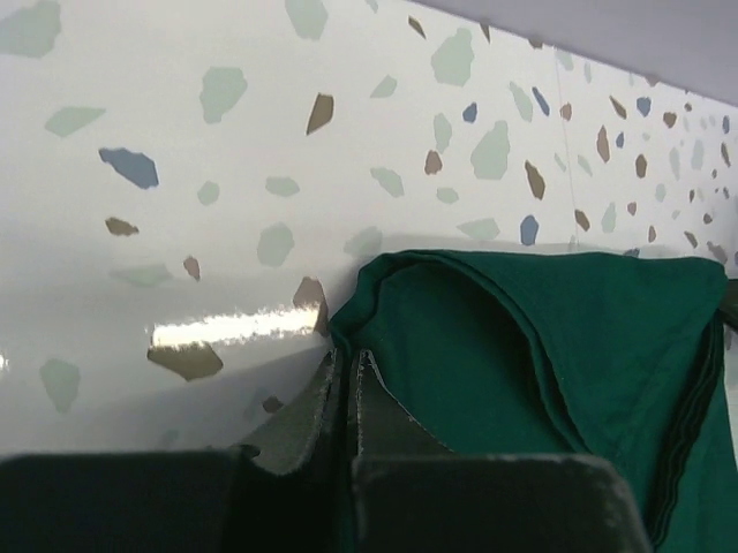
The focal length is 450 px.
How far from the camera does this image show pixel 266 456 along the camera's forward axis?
0.07 meters

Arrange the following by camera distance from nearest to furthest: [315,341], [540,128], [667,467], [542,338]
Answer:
[315,341] < [542,338] < [540,128] < [667,467]

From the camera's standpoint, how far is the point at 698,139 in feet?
1.04

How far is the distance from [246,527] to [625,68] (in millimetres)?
324

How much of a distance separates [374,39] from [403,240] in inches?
3.14

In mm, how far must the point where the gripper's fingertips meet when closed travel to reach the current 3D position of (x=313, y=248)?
38

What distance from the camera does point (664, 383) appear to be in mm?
254

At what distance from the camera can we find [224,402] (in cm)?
13.4

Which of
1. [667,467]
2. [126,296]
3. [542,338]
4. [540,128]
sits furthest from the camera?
[667,467]

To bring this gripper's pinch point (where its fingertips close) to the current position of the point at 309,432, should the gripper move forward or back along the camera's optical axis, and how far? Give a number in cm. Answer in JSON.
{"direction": "back", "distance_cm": 6.7}

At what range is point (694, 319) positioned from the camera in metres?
0.27

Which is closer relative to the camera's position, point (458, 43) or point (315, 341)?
point (315, 341)

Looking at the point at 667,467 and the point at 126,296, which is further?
the point at 667,467

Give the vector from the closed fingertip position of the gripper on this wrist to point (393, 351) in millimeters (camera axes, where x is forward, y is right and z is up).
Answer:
(14, 14, -1)

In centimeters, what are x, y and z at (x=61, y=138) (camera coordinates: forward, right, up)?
(11.8, -8.4, 3.8)

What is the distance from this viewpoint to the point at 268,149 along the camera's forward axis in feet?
0.49

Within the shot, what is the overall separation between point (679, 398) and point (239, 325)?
10.29 inches

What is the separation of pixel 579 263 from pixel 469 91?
0.317 feet

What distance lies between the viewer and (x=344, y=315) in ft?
0.51

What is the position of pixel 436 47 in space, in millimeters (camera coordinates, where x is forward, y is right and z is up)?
(192, 26, 100)

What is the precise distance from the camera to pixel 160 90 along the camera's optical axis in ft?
0.43

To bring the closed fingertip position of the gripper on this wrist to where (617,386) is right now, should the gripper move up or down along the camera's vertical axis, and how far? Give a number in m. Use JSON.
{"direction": "down", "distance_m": 0.030}

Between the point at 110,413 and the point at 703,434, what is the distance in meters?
0.30

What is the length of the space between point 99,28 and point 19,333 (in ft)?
0.28

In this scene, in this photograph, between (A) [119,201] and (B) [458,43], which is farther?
(B) [458,43]

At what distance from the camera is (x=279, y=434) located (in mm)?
79

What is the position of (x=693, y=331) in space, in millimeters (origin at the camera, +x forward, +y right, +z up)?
(266, 190, -31)
